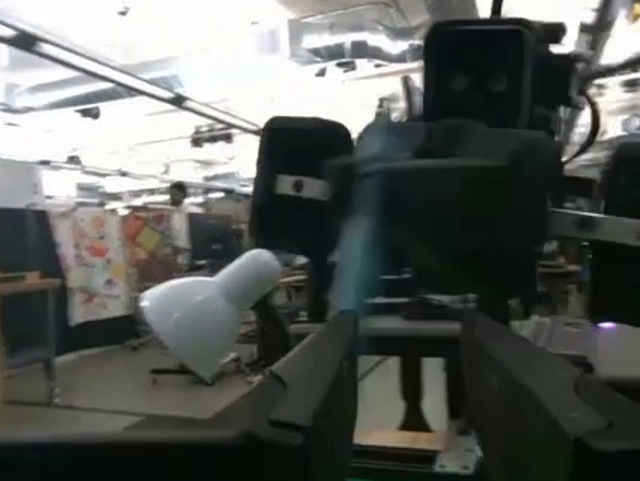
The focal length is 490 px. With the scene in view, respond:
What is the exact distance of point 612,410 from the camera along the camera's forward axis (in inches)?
2.34

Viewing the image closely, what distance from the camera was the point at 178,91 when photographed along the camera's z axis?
4245 millimetres

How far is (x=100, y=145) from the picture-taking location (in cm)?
508.3

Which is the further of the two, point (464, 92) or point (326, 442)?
point (464, 92)

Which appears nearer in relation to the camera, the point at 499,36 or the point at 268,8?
the point at 499,36

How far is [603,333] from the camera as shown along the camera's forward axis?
1.15 meters

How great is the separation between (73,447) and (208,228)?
4.53 meters

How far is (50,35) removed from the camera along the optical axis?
3.70 metres

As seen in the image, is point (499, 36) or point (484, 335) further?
point (499, 36)

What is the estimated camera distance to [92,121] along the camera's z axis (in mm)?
5065

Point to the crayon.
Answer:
[356, 235]

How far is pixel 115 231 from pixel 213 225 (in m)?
1.23

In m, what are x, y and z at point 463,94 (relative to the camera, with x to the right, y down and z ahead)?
(0.061, -0.062, 0.204)

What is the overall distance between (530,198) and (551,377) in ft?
0.33

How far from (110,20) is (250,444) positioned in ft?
13.34

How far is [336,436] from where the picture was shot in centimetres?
7.3

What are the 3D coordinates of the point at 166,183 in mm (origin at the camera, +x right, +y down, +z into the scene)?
(-1548, -581, 5138)

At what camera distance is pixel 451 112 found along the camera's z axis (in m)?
0.21
